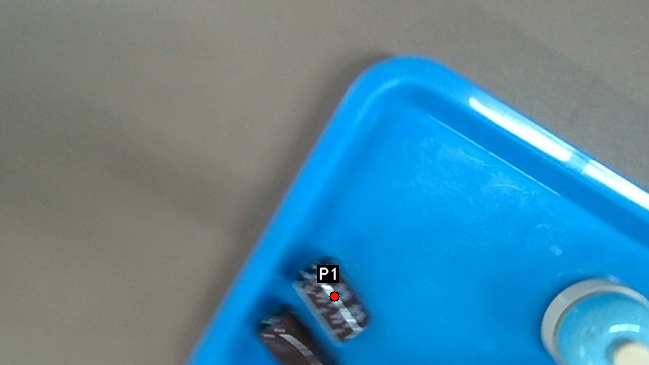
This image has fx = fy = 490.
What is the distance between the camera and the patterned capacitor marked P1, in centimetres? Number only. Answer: 29.3
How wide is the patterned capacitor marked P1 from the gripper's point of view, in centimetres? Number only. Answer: 2.7
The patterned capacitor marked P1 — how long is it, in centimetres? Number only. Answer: 5.0
